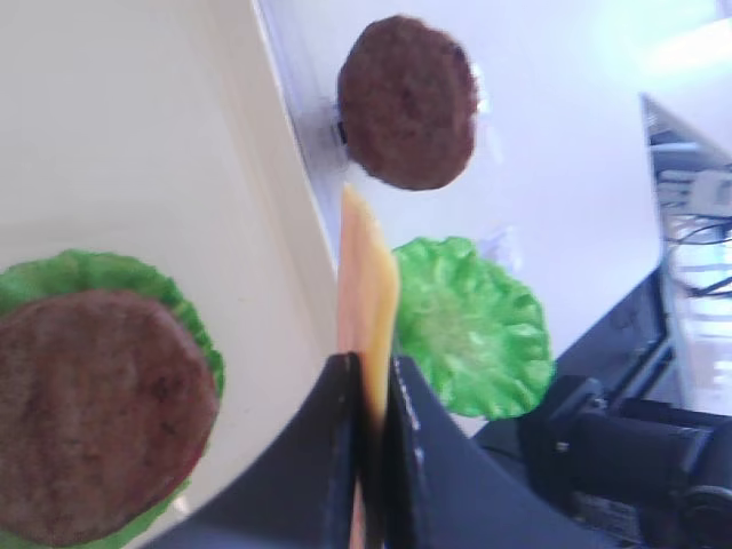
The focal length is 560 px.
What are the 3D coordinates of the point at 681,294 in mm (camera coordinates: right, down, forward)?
(1225, 175, 2207)

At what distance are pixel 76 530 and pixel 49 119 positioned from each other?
0.16m

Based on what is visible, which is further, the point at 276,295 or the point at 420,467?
the point at 276,295

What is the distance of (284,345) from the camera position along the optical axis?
11.82 inches

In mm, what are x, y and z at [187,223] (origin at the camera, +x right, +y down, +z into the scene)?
(-85, -12, 266)

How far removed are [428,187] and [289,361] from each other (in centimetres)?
11.9

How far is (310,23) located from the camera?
31.3 centimetres

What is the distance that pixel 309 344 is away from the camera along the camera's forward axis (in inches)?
12.22

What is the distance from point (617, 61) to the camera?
0.54 m

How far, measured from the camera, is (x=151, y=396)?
212 mm

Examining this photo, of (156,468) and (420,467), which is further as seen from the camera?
(156,468)

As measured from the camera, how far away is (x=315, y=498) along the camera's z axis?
0.07m

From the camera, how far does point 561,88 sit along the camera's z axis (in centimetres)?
48.2

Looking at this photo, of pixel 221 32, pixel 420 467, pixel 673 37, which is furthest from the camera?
pixel 673 37

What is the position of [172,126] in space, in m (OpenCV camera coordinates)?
(-0.091, -0.057, 0.263)

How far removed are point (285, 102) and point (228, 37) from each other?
4.2cm

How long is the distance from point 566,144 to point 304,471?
1.531 ft

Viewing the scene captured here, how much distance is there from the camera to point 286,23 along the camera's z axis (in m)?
0.30

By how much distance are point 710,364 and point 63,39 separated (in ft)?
8.92

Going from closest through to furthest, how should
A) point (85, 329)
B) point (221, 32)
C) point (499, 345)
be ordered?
point (85, 329) < point (221, 32) < point (499, 345)

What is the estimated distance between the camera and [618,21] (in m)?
0.54

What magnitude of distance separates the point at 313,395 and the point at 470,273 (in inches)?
8.30
